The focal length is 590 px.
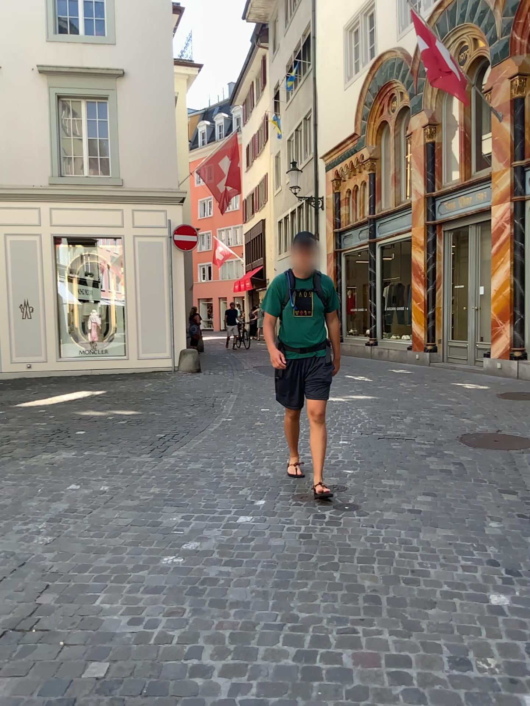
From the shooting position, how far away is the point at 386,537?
3357mm

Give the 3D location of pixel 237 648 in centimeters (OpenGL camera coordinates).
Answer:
(-11, -116, -229)

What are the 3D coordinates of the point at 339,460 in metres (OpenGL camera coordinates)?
(0.62, -0.92, -4.95)

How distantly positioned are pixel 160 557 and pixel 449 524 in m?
1.74

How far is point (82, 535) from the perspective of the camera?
3.53 meters

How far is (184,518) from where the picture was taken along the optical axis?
3.75 meters

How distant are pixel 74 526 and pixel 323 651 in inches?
78.6

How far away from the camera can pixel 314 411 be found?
4238mm

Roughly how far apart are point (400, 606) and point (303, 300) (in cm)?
225

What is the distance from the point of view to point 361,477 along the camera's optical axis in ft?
14.8

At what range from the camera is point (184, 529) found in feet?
11.7

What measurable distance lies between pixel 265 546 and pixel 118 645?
42.9 inches

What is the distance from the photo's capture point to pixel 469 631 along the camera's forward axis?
2387 mm

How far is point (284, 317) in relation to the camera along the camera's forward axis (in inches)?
168

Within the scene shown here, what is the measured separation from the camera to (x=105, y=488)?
4430 mm

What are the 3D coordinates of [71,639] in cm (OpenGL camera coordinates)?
(-80, -119, -241)
